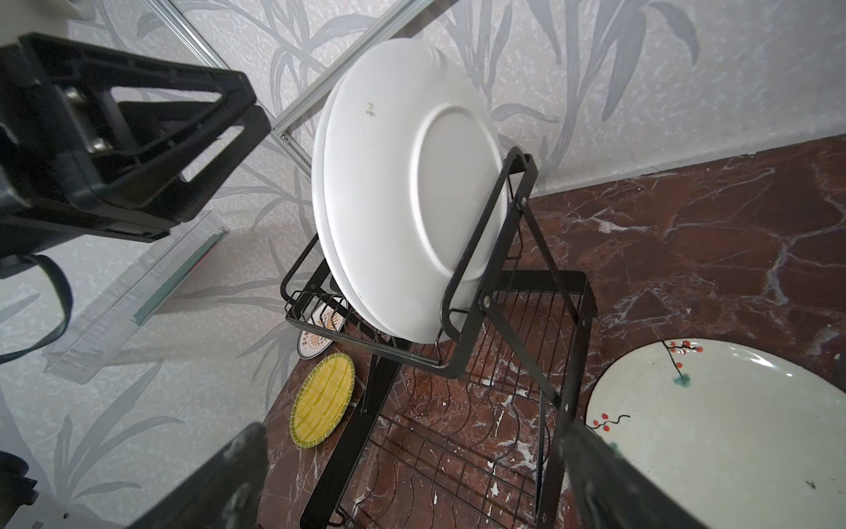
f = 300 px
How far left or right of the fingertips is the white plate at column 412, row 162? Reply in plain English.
Maybe 2 mm left.
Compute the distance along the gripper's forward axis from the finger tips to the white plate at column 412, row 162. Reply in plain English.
Roughly 117 mm ahead of the tips.
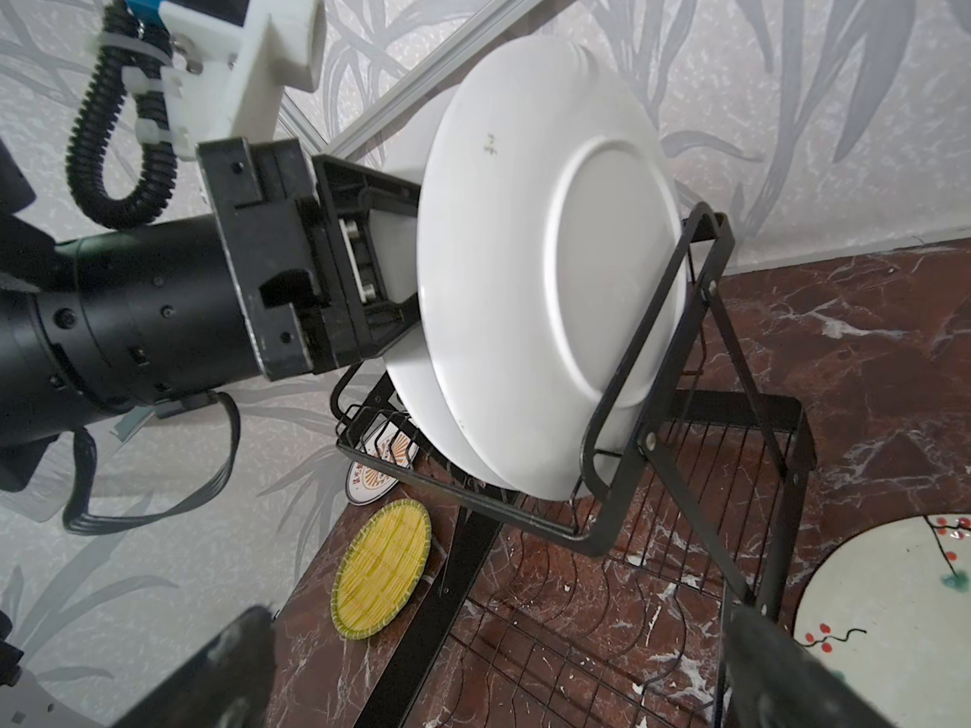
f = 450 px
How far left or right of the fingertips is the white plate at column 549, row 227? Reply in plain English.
Maybe 18 mm right.
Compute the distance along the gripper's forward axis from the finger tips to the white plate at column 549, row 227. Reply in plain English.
Roughly 114 mm ahead of the tips.
